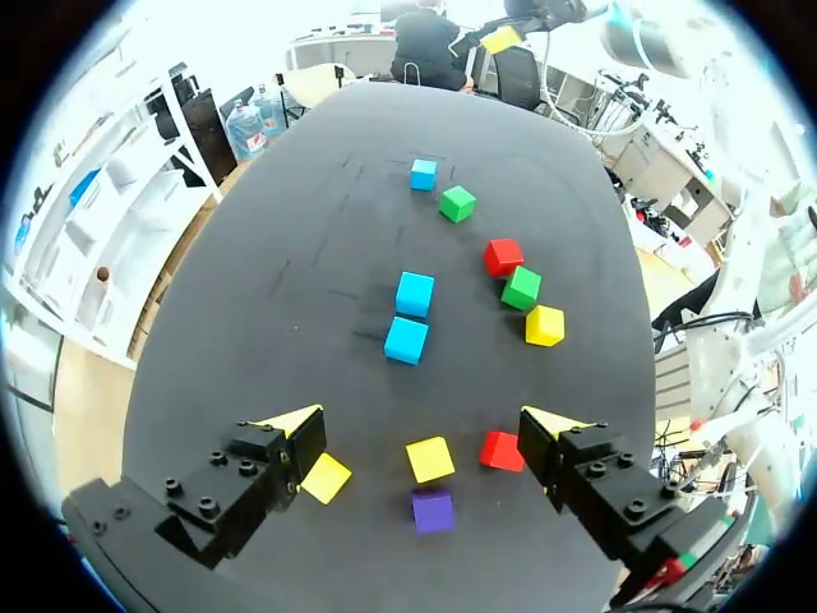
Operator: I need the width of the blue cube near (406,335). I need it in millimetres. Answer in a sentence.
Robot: The width across the blue cube near (406,335) works out to 30 millimeters.
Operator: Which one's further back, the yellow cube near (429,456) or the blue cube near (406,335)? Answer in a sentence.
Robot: Between the yellow cube near (429,456) and the blue cube near (406,335), the one lying at greater depth is the blue cube.
